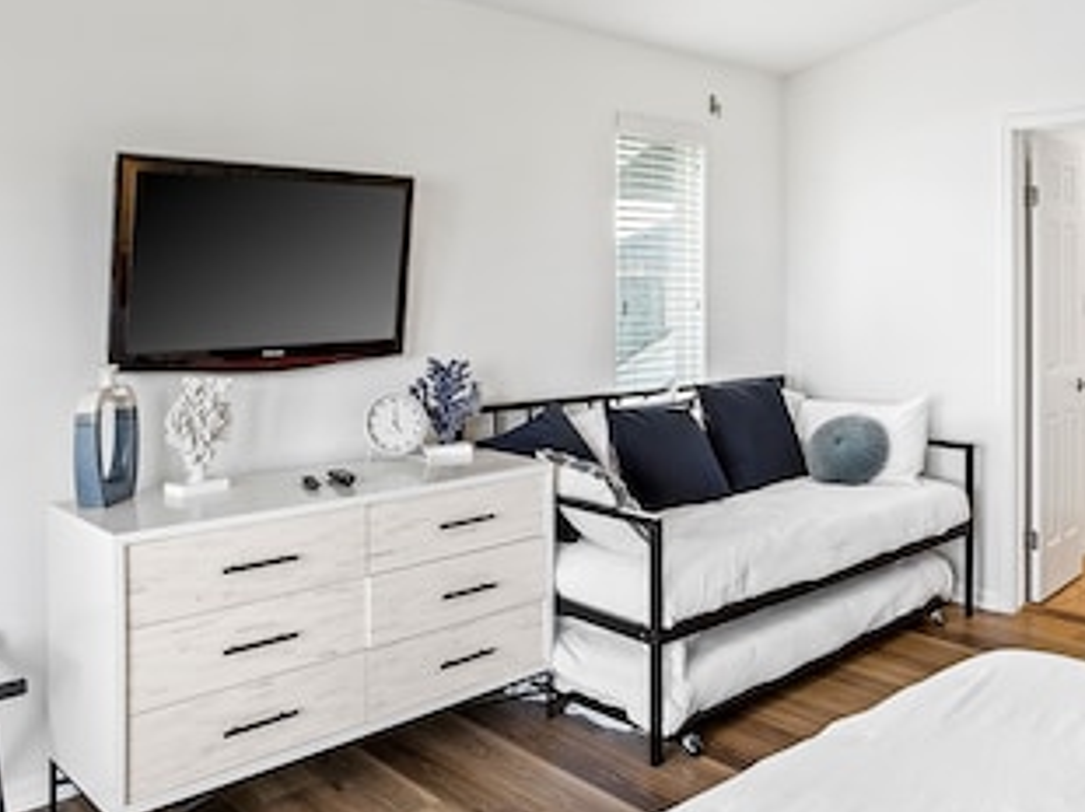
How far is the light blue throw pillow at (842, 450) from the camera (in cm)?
441.4
